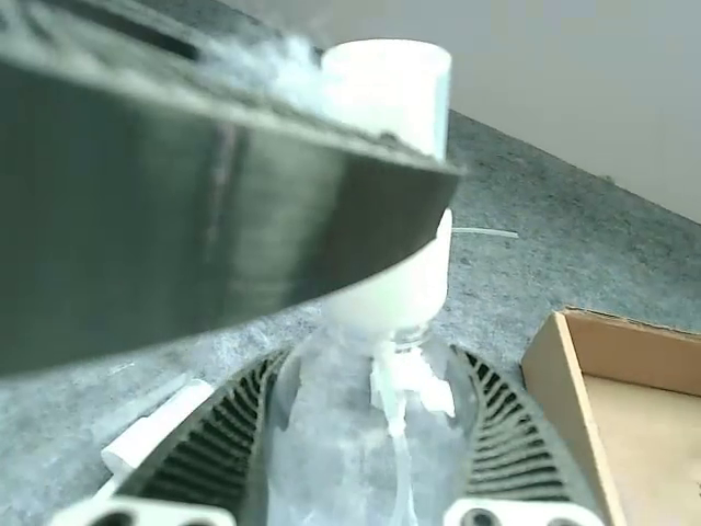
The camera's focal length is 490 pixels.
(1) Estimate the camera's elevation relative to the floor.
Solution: The camera is at 19.8 cm.
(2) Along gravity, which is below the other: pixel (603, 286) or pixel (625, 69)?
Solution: Pixel (603, 286) is lower.
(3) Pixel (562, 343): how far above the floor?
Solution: Its height is 4.2 cm.
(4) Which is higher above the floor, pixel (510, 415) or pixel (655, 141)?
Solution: Pixel (510, 415) is higher.
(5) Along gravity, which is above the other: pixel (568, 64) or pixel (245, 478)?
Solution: It's pixel (245, 478).
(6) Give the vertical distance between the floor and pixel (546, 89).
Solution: Its height is 4.9 cm.
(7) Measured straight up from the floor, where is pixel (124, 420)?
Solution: It's 0.0 cm up.
